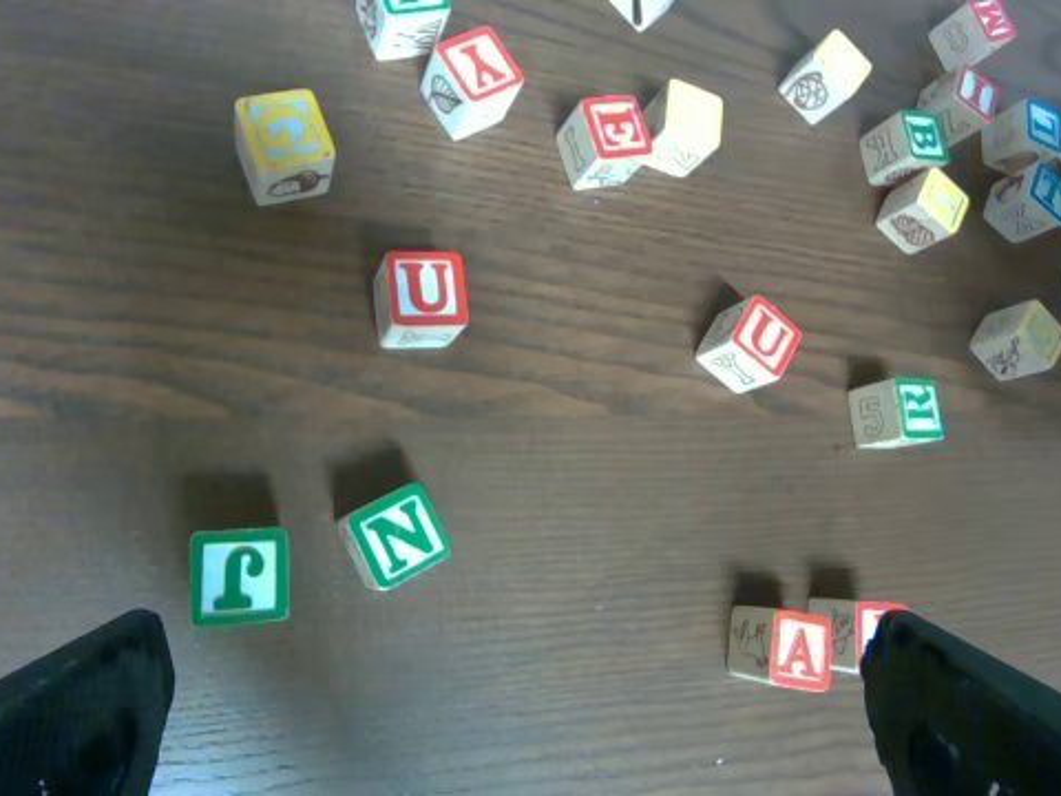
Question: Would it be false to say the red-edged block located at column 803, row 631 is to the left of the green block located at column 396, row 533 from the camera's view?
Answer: yes

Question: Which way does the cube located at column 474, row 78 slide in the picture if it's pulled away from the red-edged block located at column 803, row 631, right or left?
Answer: left

